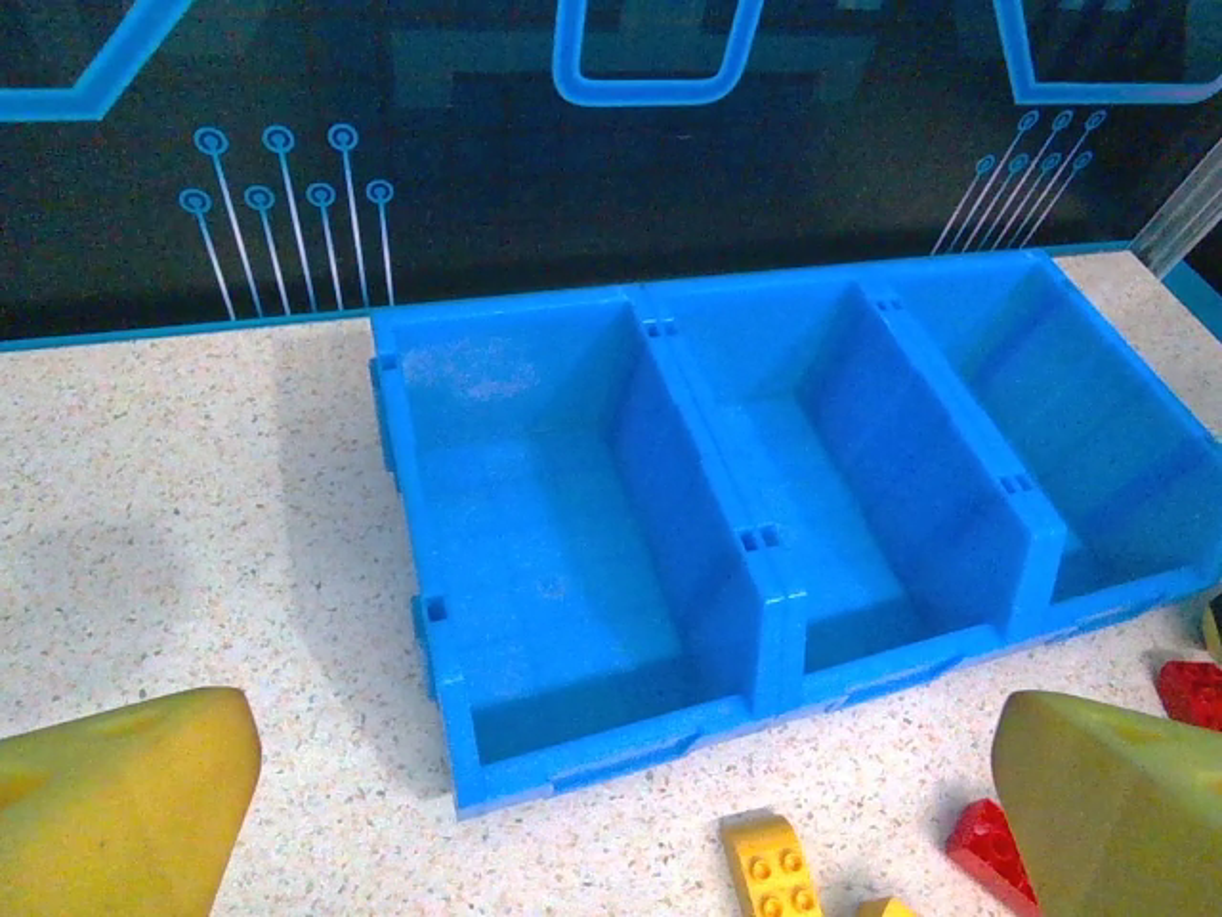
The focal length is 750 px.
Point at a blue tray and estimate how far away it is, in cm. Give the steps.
Position in the image: (556, 554)
Endpoints: (773, 273), (847, 703)
Apparent size = sqrt((847 - 773)^2 + (703 - 273)^2) = 436 px
Physical size: about 24.9 cm
Depth = focal length * physical size / apparent size = 750 * 24.9 / 436 = 42.8 cm
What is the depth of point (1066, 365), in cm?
50.1
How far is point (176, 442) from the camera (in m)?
0.45
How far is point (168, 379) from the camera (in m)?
0.48
